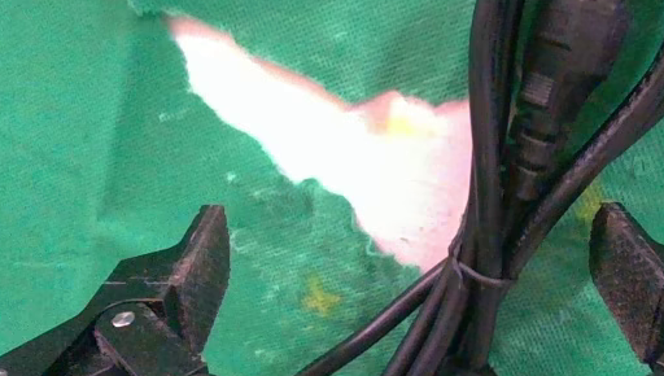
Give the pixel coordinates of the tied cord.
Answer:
(551,95)

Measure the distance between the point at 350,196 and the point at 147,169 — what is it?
2.64 inches

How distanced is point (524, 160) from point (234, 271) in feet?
0.332

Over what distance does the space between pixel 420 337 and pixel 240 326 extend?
70 mm

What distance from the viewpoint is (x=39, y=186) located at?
198 millimetres

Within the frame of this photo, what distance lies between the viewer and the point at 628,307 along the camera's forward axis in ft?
0.419

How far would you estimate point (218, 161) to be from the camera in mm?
176

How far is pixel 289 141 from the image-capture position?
16.7 cm

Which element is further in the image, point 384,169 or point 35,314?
point 35,314

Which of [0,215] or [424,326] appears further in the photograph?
[0,215]

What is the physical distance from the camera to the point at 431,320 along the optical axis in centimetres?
14.9

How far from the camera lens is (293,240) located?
178 millimetres

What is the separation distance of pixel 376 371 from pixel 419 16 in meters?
0.113

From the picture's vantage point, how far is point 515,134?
134 millimetres

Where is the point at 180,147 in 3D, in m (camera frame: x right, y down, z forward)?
(-0.046, -0.013, 0.179)

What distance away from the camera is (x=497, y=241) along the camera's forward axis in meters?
0.137

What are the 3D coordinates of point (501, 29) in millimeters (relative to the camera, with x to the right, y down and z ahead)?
(40, -37, 130)
